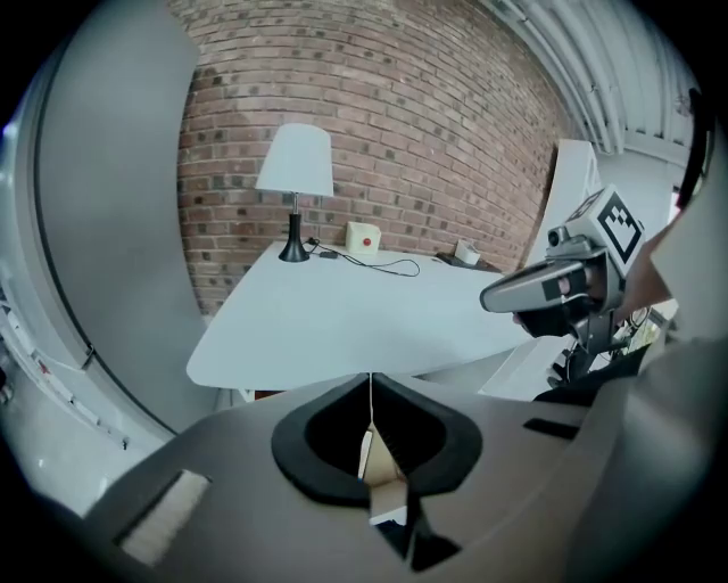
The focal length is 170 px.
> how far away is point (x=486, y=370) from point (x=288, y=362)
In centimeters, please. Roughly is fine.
82 cm
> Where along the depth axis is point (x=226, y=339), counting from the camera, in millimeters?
211 mm
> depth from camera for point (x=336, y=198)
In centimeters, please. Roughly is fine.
63 cm
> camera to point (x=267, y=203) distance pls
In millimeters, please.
562 mm
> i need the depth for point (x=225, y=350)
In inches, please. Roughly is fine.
8 in
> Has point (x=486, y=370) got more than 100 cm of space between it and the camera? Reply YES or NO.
NO
